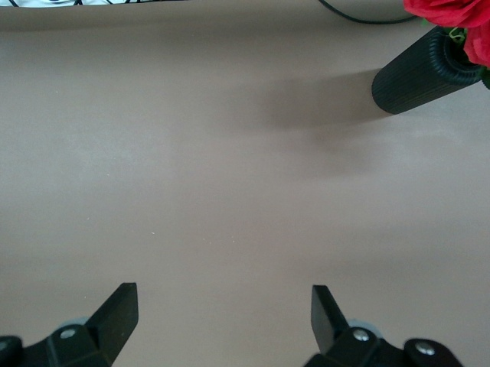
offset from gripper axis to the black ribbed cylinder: Right by 26.6 cm, then up by 18.7 cm.
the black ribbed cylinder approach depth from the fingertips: 27.1 cm.
